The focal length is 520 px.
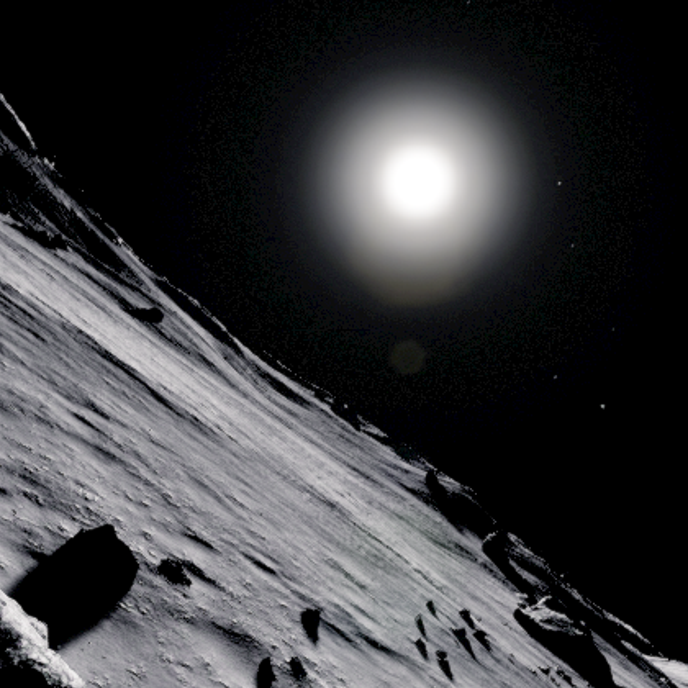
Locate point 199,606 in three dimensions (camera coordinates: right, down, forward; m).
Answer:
(-1.50, 2.79, 5.43)

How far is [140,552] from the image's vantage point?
19.0ft

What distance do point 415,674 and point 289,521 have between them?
16.8 feet

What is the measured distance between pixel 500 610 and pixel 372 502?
1154 cm

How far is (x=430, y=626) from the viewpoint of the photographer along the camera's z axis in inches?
445

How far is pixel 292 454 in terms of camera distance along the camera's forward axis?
27665 mm

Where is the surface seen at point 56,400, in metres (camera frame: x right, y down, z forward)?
(-4.68, 1.02, 9.27)

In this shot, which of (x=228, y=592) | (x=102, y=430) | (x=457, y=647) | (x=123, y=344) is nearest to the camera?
(x=228, y=592)

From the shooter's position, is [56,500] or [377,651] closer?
[56,500]

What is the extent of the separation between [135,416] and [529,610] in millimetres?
28784

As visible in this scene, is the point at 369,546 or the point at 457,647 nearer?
the point at 457,647

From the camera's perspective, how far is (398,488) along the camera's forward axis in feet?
215

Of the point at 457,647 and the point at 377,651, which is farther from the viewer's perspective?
the point at 457,647

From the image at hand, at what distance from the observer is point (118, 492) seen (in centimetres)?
710

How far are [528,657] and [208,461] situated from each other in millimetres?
13849

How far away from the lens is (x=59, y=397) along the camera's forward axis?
958 cm

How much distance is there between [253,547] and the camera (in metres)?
8.50

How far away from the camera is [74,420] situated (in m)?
8.87

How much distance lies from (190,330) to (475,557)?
42656mm

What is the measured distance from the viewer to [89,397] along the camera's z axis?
430 inches

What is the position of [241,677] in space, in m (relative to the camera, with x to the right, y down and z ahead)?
(-0.93, 3.08, 4.63)

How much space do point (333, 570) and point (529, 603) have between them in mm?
38728

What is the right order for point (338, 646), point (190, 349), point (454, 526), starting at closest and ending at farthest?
point (338, 646)
point (190, 349)
point (454, 526)
